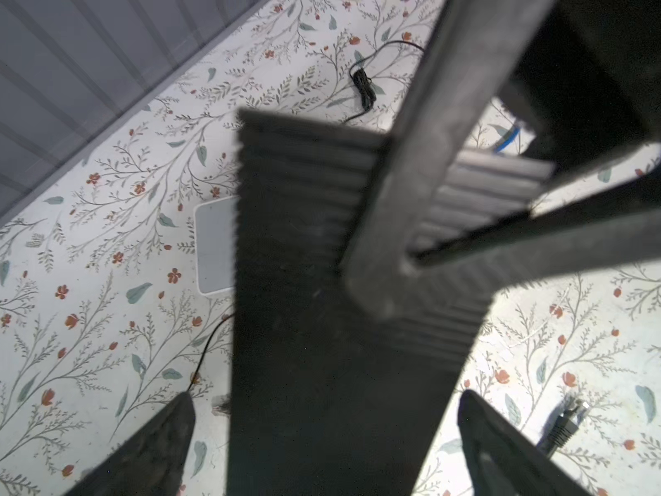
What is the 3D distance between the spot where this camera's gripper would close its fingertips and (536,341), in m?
0.26

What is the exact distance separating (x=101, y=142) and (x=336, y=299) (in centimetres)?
50.4

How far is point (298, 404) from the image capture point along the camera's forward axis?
0.09 meters

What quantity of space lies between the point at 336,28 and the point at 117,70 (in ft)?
1.07

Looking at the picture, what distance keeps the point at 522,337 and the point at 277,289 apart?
28.7cm

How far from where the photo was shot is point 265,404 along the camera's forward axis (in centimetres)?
8.7

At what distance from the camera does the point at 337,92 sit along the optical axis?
0.38 meters

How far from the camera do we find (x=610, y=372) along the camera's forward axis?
25.3cm

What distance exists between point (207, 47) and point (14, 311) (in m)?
0.43

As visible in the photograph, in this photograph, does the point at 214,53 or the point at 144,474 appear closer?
the point at 144,474

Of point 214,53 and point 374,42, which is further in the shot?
point 214,53

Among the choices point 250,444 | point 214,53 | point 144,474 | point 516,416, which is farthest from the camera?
point 214,53

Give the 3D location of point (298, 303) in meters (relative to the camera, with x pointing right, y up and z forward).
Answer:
(-0.008, -0.014, 0.074)

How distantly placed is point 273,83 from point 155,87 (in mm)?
208

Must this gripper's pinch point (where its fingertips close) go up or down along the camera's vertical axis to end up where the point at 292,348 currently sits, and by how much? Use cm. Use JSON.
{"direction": "up", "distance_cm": 2.4}

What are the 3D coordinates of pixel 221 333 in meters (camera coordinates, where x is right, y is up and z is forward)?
(-0.118, -0.086, 0.297)

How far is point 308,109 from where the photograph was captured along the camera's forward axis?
0.38 metres

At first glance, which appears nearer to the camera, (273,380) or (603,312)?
(273,380)

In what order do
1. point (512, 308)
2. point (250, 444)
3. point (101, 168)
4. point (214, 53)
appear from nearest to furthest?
point (250, 444), point (512, 308), point (101, 168), point (214, 53)

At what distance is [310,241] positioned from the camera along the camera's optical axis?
2.65 inches

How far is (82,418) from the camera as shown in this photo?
283mm

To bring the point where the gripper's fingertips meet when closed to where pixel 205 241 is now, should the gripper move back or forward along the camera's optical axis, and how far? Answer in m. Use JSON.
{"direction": "forward", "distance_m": 0.213}

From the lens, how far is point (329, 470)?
3.65 inches

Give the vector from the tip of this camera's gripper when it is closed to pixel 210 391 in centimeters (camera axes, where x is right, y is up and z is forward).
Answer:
(-11.9, -8.5, 18.6)

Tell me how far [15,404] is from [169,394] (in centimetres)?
17.6

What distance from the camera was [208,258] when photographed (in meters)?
0.30

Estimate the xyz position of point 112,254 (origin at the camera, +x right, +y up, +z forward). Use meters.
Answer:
(-0.270, -0.007, 0.338)
